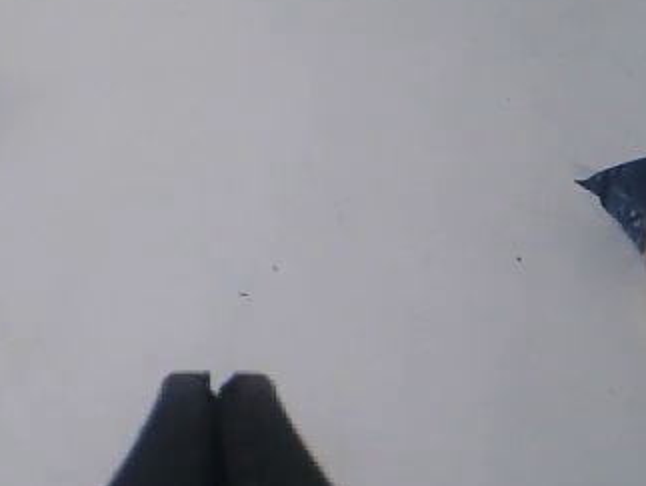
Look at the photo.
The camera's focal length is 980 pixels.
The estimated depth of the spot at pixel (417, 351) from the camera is 0.30 m.
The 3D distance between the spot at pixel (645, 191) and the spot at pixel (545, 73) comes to 0.10 m.
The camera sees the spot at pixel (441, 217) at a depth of 0.35 m.
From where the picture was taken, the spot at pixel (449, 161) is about 0.37 m away.
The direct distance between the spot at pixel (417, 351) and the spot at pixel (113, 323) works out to 0.10 m.
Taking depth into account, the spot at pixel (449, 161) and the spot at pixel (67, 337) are 0.15 m apart.
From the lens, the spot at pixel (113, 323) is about 0.32 m away.
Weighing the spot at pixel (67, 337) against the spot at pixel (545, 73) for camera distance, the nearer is the spot at pixel (67, 337).
